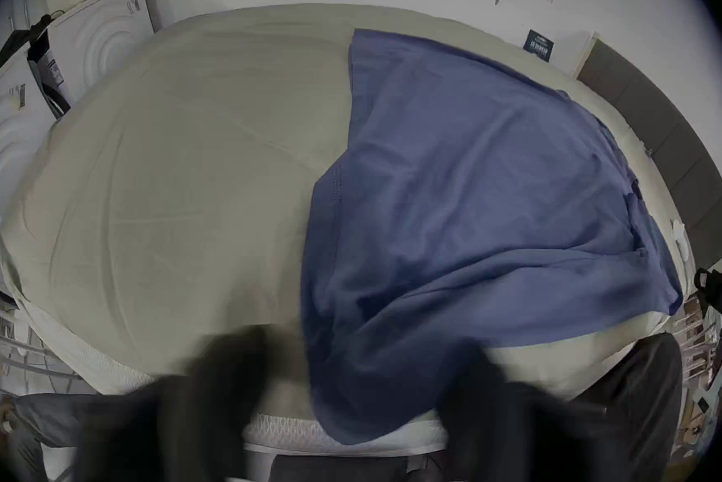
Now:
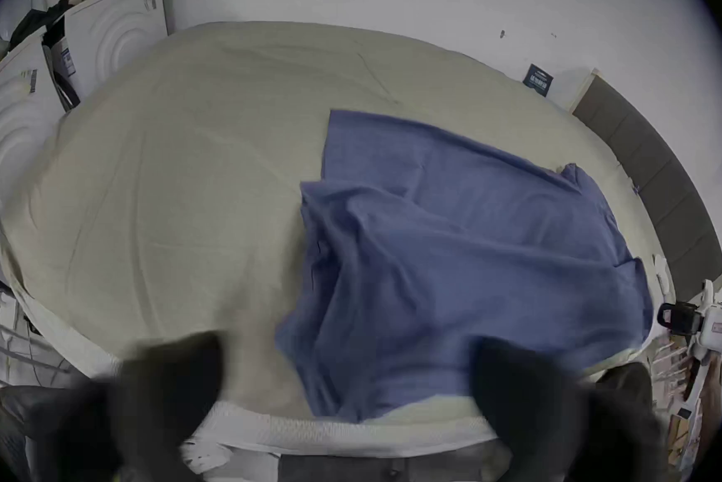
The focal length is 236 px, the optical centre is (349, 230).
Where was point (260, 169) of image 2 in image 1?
[232, 133]
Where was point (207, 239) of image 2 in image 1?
[179, 209]
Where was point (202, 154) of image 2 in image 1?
[178, 131]
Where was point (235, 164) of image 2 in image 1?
[208, 133]
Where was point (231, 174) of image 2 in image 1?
[204, 143]
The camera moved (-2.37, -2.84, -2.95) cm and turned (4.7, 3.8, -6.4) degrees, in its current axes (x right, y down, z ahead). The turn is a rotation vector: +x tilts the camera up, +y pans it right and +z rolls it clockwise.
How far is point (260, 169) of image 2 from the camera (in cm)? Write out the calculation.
In image 1: (232, 133)
Lens distortion: too large to triangulate
Depth by eye: about 23.0 cm
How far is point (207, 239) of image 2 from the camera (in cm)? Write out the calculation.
In image 1: (179, 209)
Lens distortion: too large to triangulate
Depth by eye: about 18.5 cm
